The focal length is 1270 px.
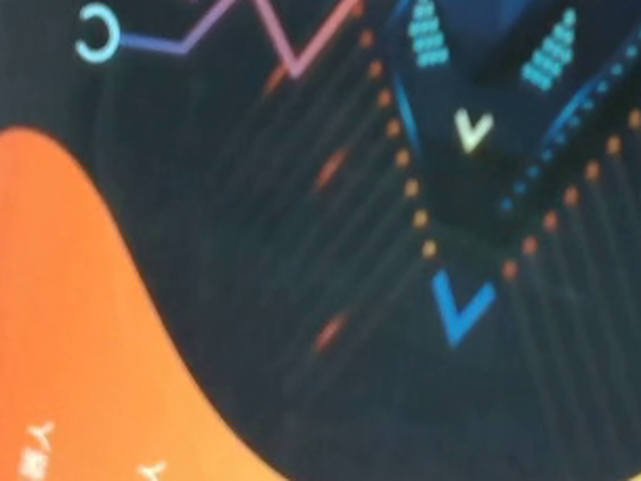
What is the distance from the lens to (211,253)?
138 mm

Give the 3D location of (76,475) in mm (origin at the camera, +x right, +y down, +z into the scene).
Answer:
(-27, 26, 148)

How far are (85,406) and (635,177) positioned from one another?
6.8 centimetres

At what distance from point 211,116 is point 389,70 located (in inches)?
0.86

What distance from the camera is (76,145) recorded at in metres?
0.15

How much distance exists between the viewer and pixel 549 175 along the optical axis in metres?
0.12

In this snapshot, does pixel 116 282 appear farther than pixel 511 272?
Yes

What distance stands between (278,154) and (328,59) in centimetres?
1.1

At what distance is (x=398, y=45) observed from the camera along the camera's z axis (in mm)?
125

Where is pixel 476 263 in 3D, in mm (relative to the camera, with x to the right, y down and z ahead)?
(15, 2, 122)

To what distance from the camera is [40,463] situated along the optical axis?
15.1 cm

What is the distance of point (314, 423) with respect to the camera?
13.2 cm

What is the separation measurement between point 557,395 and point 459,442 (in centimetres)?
1.1

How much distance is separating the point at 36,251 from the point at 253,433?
0.113 ft

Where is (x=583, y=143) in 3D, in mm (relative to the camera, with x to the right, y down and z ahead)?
(24, -9, 116)

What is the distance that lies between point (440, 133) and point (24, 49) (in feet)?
0.17

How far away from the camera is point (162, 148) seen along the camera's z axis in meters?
0.14

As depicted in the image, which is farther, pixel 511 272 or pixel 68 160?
pixel 68 160

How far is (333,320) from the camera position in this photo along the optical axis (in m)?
0.13

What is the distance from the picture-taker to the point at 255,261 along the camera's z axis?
13.5 cm
